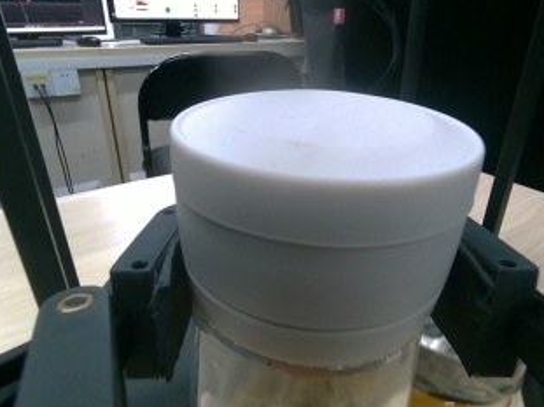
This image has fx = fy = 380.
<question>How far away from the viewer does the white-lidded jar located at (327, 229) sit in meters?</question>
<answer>around 0.055 m</answer>
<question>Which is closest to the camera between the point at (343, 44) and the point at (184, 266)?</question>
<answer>the point at (184, 266)</answer>
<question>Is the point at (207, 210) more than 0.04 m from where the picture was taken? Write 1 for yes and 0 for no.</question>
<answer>1</answer>
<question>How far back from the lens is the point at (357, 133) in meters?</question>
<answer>around 0.069 m</answer>
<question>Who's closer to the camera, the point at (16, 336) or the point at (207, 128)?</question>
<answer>the point at (207, 128)</answer>
